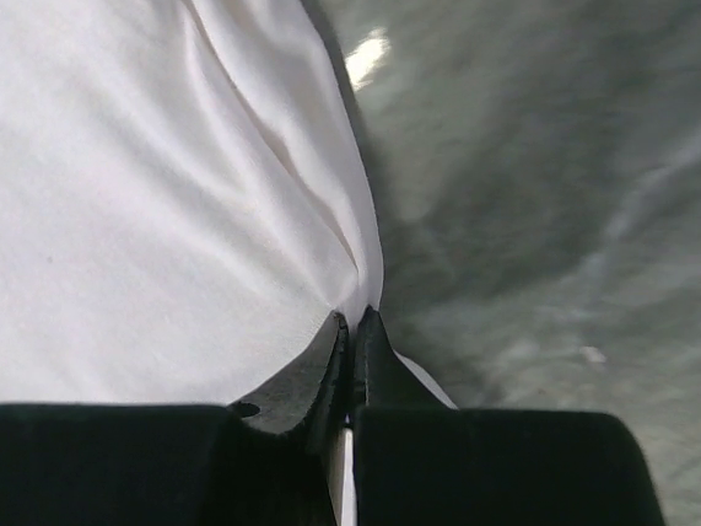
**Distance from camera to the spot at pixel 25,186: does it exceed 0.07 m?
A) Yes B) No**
A

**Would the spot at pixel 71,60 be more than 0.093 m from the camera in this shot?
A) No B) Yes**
B

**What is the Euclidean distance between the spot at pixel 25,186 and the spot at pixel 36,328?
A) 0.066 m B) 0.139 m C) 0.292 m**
A

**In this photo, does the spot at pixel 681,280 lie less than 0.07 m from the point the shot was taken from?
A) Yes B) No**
B

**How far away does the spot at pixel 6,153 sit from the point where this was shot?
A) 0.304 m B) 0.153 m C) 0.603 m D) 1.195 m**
B

